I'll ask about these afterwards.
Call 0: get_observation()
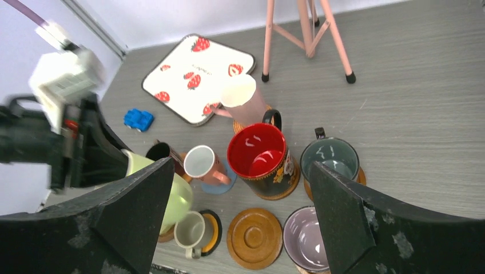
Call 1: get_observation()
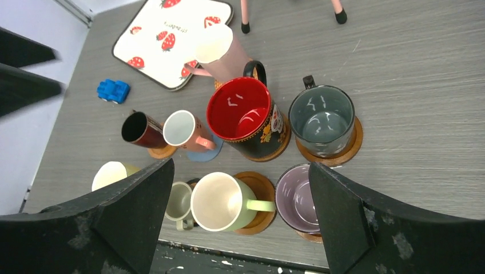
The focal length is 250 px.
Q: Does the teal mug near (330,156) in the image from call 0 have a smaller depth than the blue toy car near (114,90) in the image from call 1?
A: yes
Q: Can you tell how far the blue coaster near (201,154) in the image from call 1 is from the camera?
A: ~51.1 centimetres
